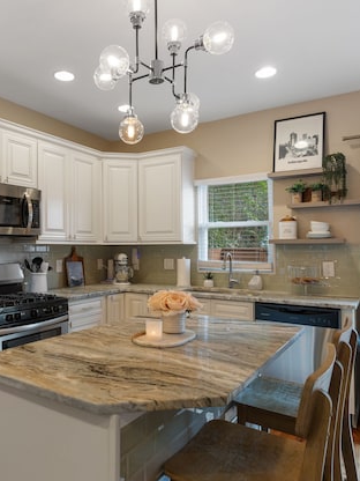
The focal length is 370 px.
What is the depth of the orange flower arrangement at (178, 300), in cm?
172.7
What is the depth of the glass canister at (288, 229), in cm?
351.4
